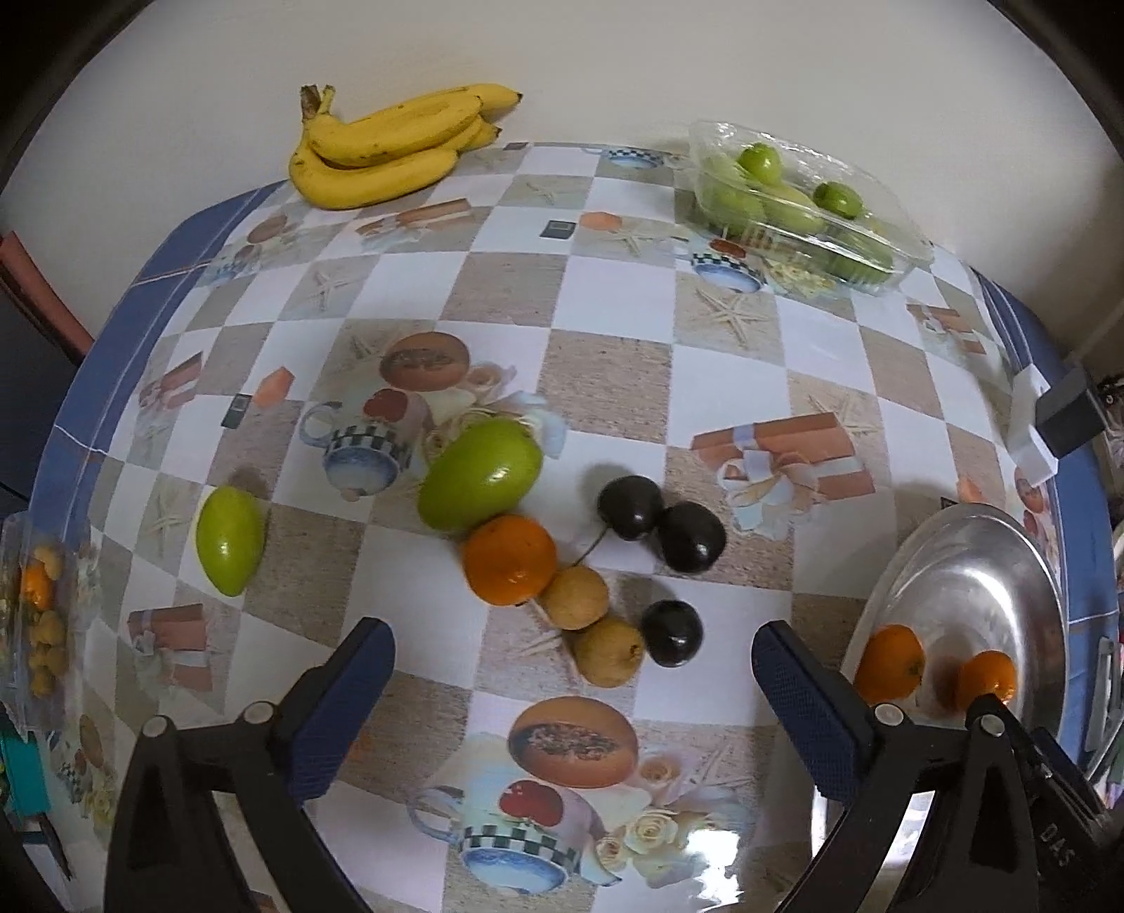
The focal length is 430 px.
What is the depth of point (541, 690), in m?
0.163
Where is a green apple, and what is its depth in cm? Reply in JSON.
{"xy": [759, 159], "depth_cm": 24.2}
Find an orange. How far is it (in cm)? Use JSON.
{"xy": [509, 559], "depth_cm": 15.2}
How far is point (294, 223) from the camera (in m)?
0.285
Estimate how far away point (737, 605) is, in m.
0.173
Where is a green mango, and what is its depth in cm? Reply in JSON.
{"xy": [493, 464], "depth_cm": 16.2}
